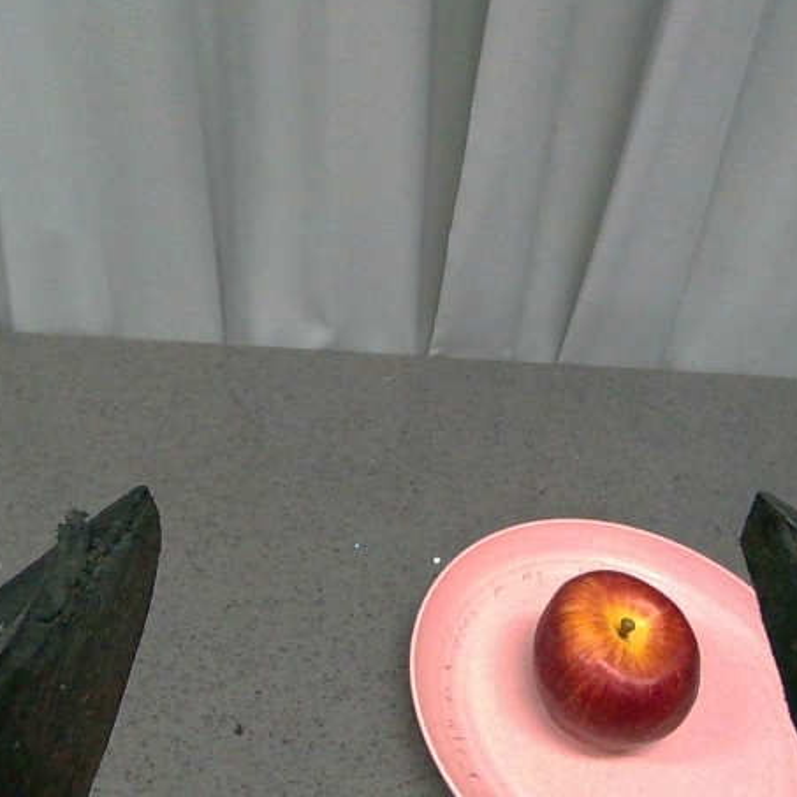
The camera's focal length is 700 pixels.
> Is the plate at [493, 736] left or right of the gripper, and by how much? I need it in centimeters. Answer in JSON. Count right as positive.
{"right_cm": 4.9}
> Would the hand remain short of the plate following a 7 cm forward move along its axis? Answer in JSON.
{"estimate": true}
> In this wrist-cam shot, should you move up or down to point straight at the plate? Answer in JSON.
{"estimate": "down"}
